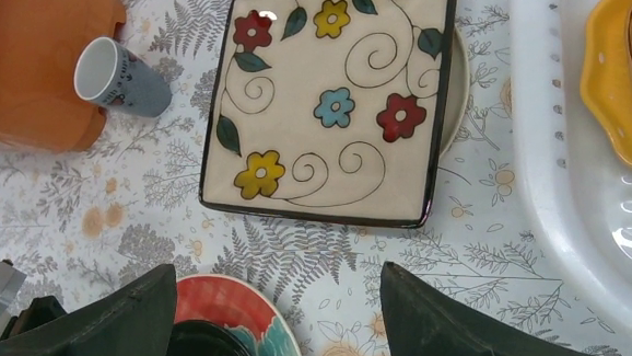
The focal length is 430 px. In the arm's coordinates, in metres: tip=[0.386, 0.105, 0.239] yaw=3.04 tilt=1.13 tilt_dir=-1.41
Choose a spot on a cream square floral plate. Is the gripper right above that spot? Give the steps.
Cream square floral plate: at (327, 114)
Where the gripper would land: (420, 288)
Offset right in the picture ≈ -0.058 m
Offset up in the picture ≈ 0.142 m
Picture right, in the arm's axes = (cos(yaw), sin(yaw)) = (cos(3.04), sin(3.04)) = (-0.995, 0.101)
Picture up, in the arm's axes = (-sin(yaw), cos(yaw)) = (-0.101, -0.995)
Move = offset right × picture right + offset up × picture up = -0.058 × (-0.995, 0.101) + 0.142 × (-0.101, -0.995) = (0.043, -0.147) m
Goal = tip + move = (0.386, 0.105) + (0.043, -0.147) = (0.429, -0.042) m
Length of the move = √(0.043² + (-0.147)²) = 0.153 m
Lined up (within 0.02 m)? 0.153 ≥ 0.02, so no
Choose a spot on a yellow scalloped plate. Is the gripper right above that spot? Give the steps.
Yellow scalloped plate: at (606, 80)
Where the gripper would land: (420, 288)
Offset right in the picture ≈ 0.134 m
Offset up in the picture ≈ 0.132 m
Picture right, in the arm's axes = (cos(yaw), sin(yaw)) = (cos(3.04), sin(3.04)) = (-0.995, 0.101)
Picture up, in the arm's axes = (-sin(yaw), cos(yaw)) = (-0.101, -0.995)
Move = offset right × picture right + offset up × picture up = 0.134 × (-0.995, 0.101) + 0.132 × (-0.101, -0.995) = (-0.147, -0.118) m
Goal = tip + move = (0.386, 0.105) + (-0.147, -0.118) = (0.239, -0.013) m
Length of the move = √((-0.147)² + (-0.118)²) = 0.189 m
Lined up (within 0.02 m)? 0.189 ≥ 0.02, so no
